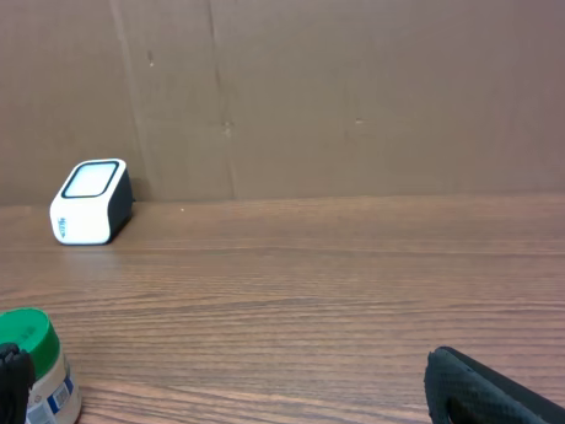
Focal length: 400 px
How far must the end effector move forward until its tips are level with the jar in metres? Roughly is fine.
0.15

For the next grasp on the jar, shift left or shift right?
left

